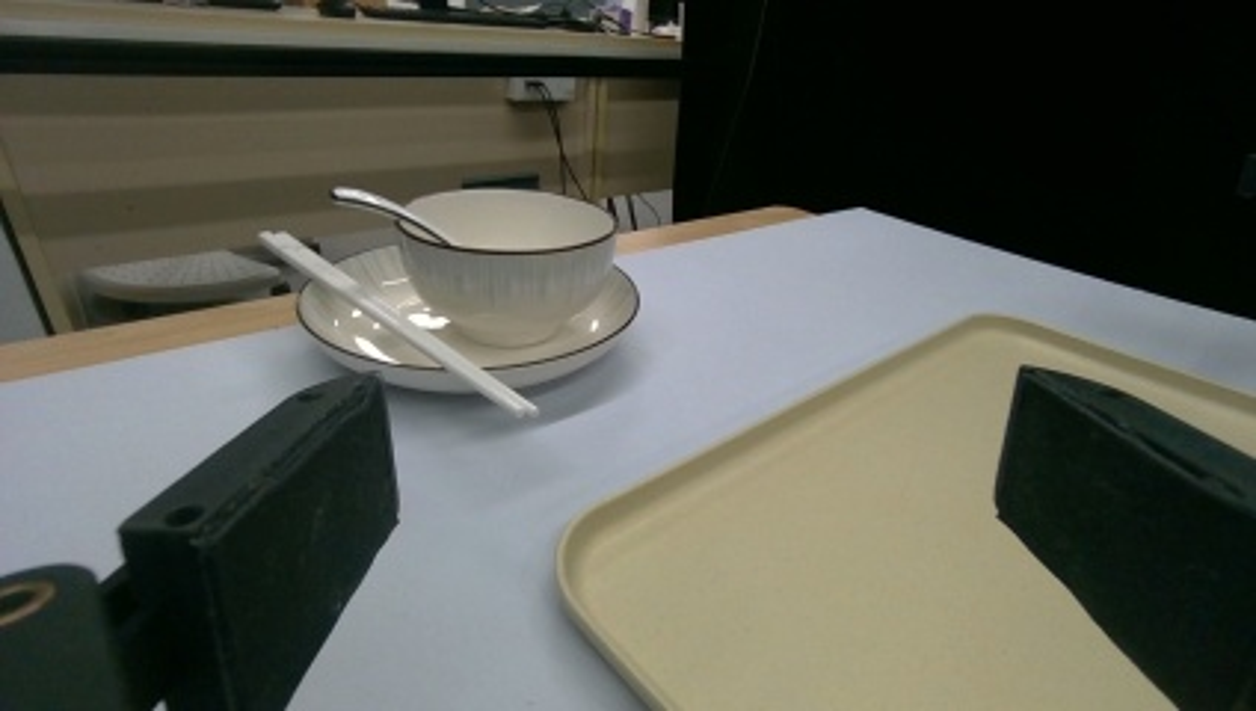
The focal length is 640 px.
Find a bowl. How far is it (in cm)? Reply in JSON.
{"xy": [510, 279], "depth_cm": 29.6}
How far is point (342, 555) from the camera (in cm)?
7.6
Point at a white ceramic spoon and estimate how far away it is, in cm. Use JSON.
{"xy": [348, 197], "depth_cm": 29.9}
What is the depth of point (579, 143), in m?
1.556
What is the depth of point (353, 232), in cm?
138.9
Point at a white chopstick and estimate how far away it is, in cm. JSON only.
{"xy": [377, 312], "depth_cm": 30.6}
